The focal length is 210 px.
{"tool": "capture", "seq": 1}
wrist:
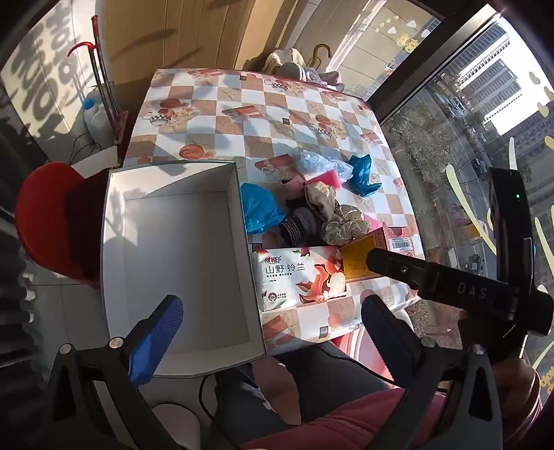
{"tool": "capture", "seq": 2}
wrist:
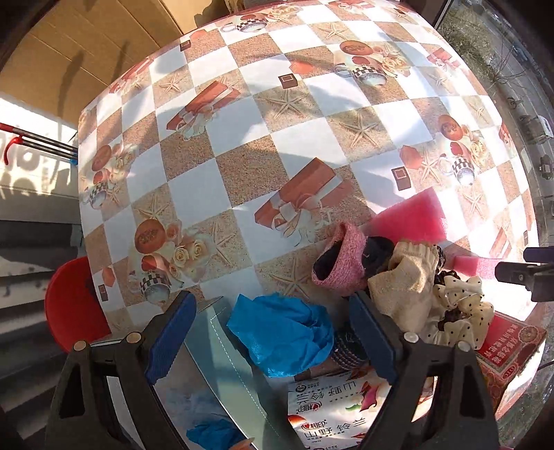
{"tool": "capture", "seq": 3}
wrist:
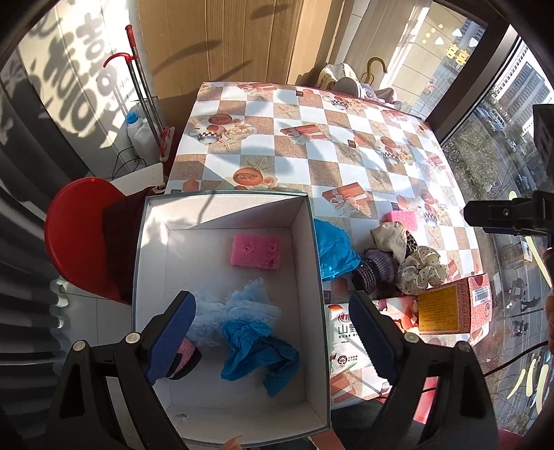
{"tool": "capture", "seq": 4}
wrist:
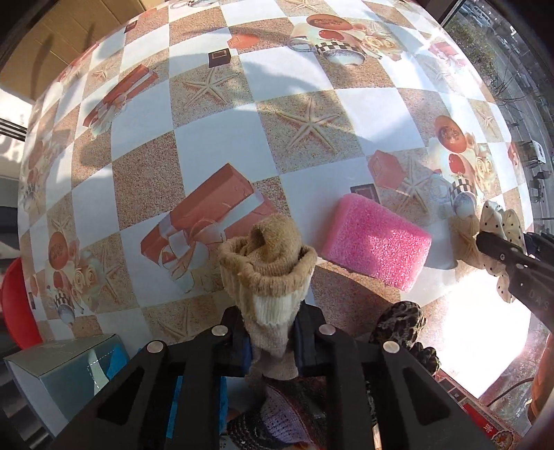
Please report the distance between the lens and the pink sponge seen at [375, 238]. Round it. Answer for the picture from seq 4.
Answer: 12 cm
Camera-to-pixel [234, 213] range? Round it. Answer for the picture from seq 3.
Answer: 29 cm
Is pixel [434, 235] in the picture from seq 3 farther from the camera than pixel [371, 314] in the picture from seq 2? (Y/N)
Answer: Y
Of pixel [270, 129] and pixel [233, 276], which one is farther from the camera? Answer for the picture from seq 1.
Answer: Pixel [270, 129]
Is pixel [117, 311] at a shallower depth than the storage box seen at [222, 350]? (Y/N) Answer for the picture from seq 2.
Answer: N
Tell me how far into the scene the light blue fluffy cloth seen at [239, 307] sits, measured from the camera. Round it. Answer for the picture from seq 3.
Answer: 25 cm
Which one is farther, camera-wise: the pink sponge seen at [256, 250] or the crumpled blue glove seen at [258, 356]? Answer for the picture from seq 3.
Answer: The pink sponge
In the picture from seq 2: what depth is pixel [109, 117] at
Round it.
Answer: 24 cm
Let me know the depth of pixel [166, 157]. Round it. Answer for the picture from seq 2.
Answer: 23 cm
